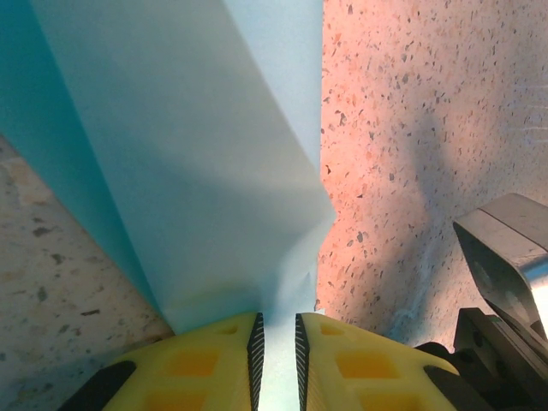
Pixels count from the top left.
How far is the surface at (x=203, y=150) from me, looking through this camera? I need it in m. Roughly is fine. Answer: ~0.07 metres
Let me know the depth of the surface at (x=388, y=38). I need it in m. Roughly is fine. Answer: ~0.10 metres
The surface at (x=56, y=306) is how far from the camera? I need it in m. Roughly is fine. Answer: ~0.06 metres
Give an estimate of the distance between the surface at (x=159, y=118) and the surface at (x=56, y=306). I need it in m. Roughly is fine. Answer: ~0.04 metres
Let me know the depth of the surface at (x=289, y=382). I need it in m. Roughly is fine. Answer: ~0.11 metres
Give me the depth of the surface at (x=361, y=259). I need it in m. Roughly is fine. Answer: ~0.13 metres
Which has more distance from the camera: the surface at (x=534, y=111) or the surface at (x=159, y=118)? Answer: The surface at (x=534, y=111)
